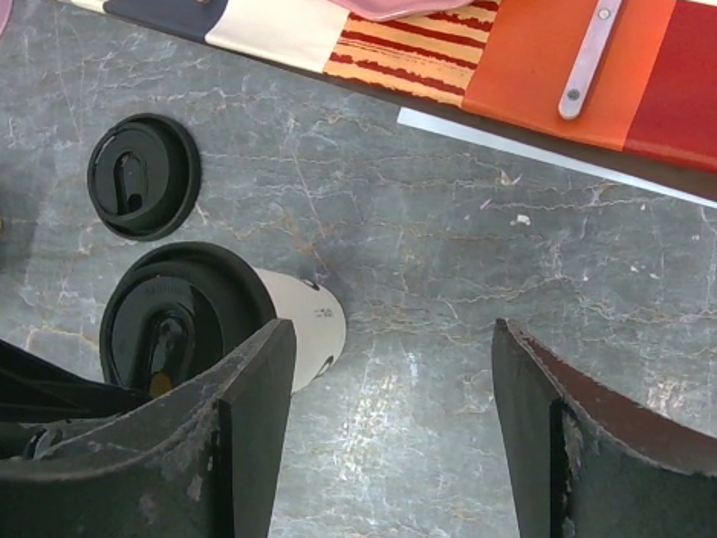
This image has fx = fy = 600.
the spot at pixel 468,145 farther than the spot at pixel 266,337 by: 21.2 centimetres
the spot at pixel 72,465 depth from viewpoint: 6.9 centimetres
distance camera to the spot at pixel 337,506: 37.0 centimetres
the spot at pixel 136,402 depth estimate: 25.4 centimetres
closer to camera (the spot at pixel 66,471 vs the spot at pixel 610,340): the spot at pixel 66,471
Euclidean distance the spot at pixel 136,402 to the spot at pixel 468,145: 21.9 centimetres
